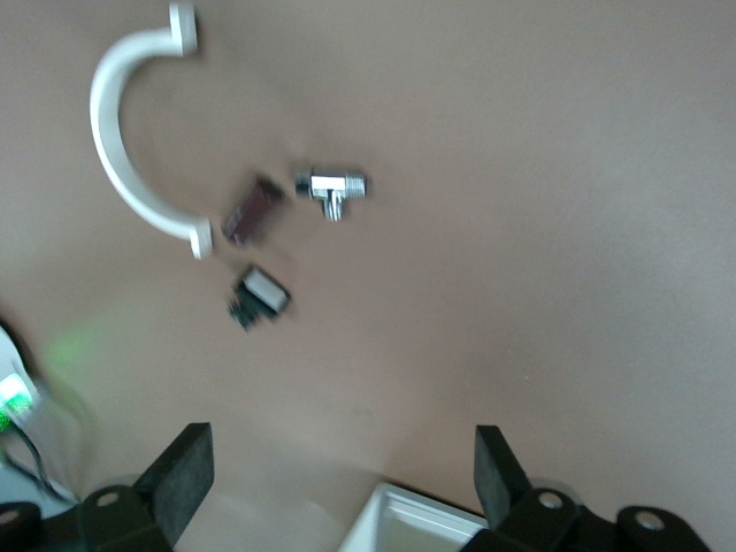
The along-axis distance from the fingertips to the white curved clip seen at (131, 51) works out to 19.6 centimetres.
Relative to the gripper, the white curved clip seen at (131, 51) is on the left.
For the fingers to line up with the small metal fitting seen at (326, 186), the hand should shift 2.7 centimetres left.
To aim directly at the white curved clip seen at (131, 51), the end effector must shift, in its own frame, up.
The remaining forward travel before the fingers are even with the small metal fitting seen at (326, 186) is 20.7 centimetres.
